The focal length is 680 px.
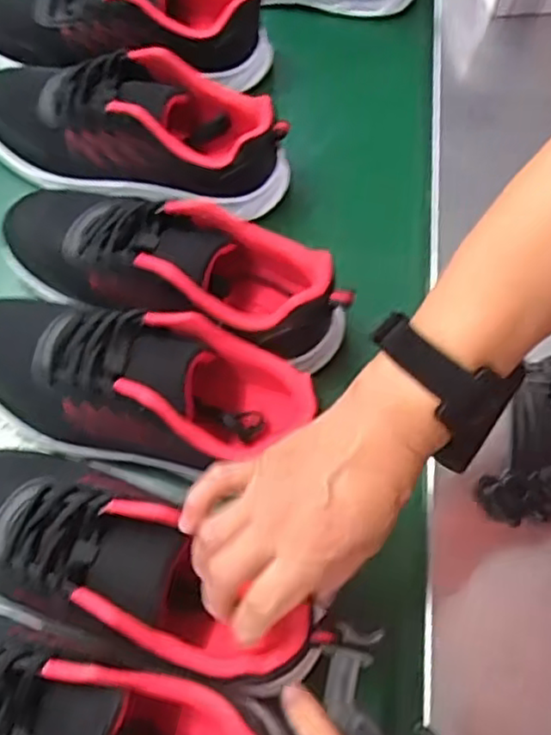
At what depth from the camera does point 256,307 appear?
0.522 m

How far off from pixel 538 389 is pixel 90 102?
39.7 centimetres

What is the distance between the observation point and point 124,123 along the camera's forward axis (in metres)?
0.513

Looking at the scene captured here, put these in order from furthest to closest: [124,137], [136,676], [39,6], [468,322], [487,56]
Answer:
[487,56] → [39,6] → [124,137] → [136,676] → [468,322]

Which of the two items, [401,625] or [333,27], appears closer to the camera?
[401,625]

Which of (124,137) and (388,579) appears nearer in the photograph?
(388,579)

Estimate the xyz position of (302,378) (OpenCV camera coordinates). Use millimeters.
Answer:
(17, 7, 426)

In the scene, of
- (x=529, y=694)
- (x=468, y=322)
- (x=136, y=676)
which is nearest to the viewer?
(x=468, y=322)

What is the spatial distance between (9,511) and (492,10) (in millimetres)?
614

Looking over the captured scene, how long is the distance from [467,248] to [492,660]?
10.48 inches

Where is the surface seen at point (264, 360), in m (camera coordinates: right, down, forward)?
(-0.007, -0.005, 0.446)

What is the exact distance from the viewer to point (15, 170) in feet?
1.868

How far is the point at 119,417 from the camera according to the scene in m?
0.428

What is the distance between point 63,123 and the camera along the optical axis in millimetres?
525

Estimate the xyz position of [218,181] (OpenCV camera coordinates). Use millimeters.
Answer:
(-45, -148, 533)

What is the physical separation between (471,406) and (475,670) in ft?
0.622

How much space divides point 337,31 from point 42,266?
0.400 metres

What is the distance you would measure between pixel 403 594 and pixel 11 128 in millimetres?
474

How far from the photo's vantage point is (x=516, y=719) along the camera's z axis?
41.8cm

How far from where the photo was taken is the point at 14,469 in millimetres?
437

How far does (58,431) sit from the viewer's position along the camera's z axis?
463 mm

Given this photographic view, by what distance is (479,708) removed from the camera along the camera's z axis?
0.421 m

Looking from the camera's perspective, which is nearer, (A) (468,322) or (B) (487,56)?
(A) (468,322)
